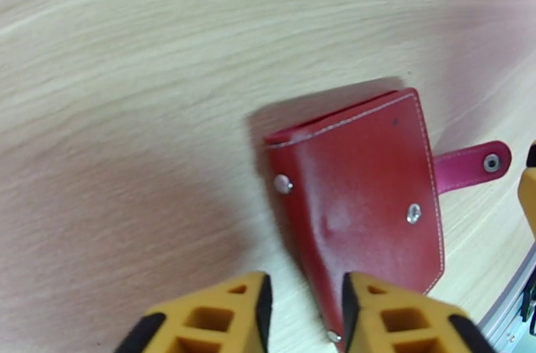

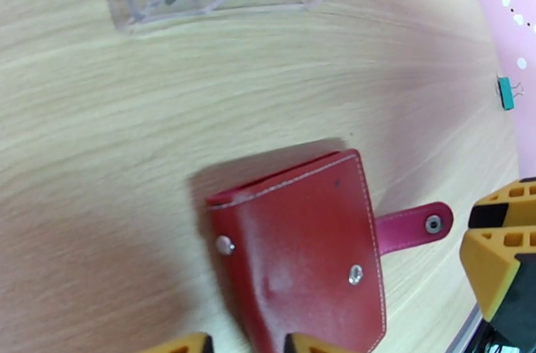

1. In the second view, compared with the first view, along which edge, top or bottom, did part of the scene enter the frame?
Top.
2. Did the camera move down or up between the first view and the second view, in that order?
Up.
